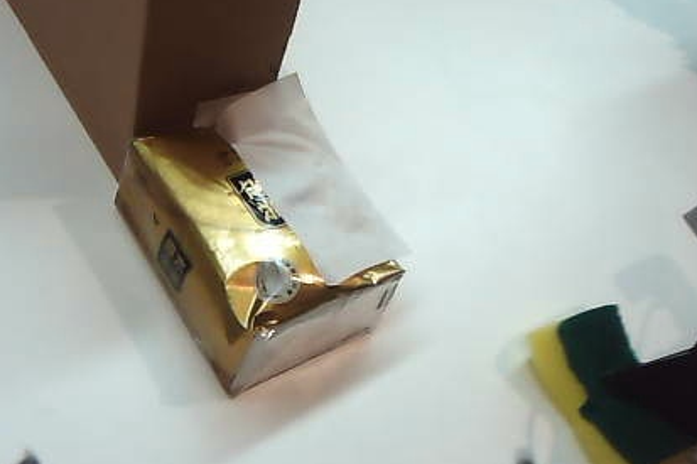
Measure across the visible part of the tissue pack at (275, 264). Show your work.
True span ≈ 14.0 cm
Edge pixels: (197, 128), (325, 350)
Apparent span = √((325 − 197)² + (350 − 128)²) = 256 px
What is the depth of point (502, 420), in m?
0.431
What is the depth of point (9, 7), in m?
0.535
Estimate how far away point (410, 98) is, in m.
0.611
